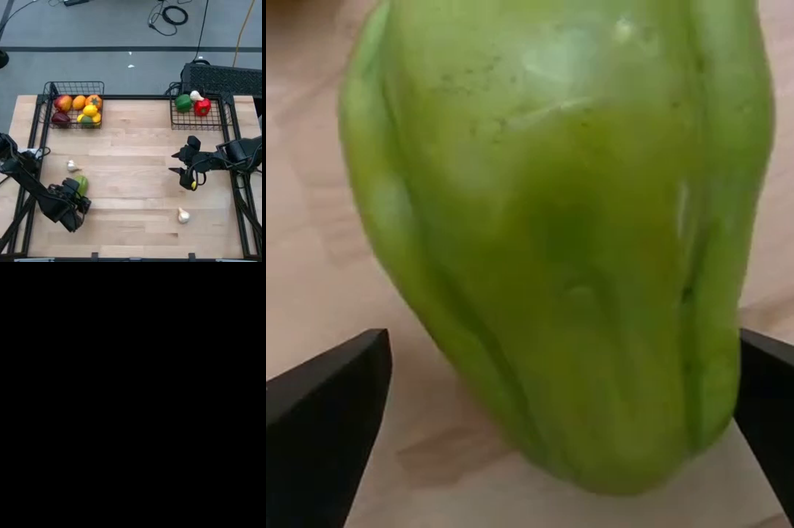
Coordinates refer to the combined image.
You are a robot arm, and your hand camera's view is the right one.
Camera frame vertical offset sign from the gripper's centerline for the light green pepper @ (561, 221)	up
